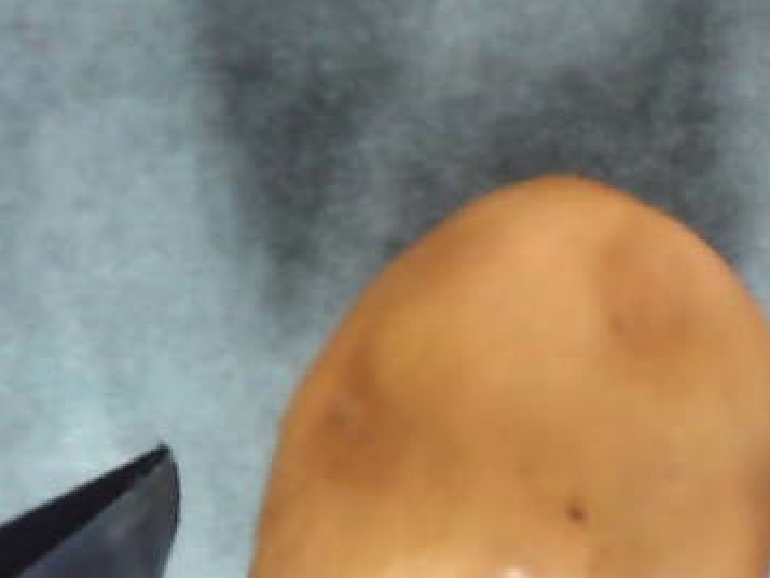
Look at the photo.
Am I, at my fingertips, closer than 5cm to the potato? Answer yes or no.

Yes

